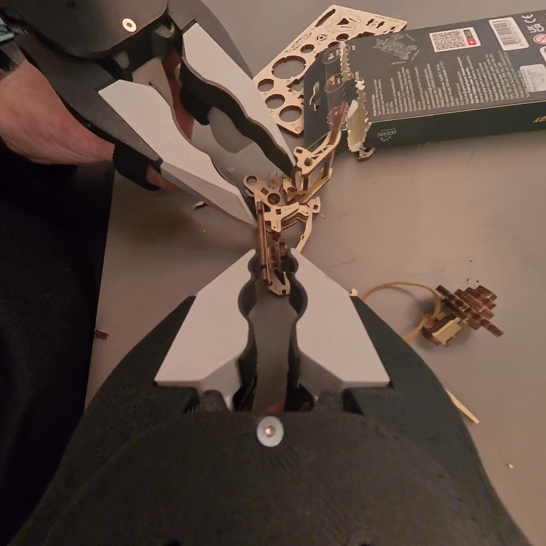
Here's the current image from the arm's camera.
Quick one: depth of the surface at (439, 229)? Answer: approx. 158 mm
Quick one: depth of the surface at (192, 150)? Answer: approx. 128 mm
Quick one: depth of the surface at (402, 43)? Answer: approx. 181 mm
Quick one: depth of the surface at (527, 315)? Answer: approx. 133 mm
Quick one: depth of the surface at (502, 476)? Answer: approx. 113 mm
